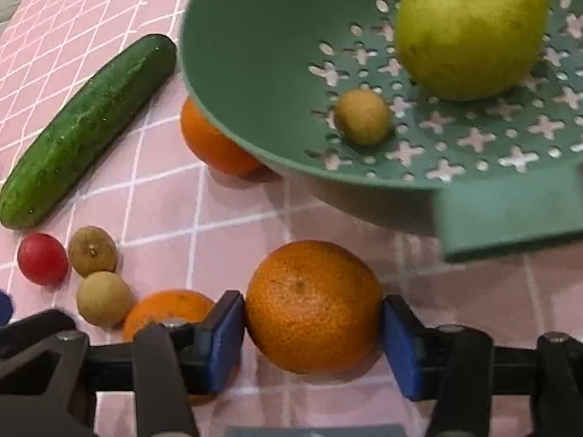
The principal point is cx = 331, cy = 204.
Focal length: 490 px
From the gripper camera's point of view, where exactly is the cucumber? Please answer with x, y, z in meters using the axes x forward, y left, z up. 0.265, 0.136, 0.036
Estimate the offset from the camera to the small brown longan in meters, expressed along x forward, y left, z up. 0.202, -0.020, 0.031
